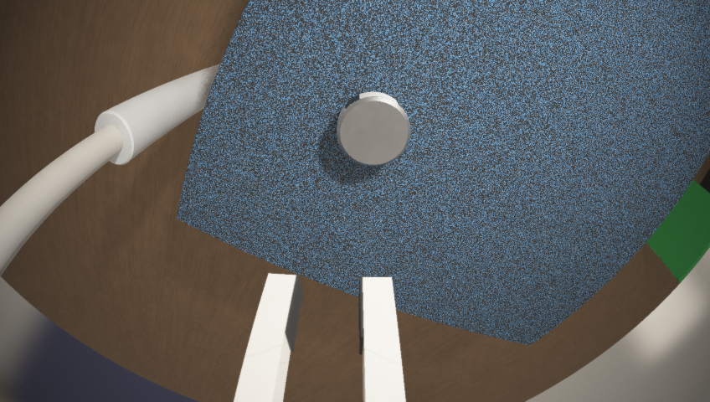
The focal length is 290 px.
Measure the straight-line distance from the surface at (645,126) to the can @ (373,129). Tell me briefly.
Around 513 millimetres.
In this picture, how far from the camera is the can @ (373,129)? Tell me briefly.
Depth: 317 millimetres.
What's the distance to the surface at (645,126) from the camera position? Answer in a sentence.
It's 326 millimetres away.
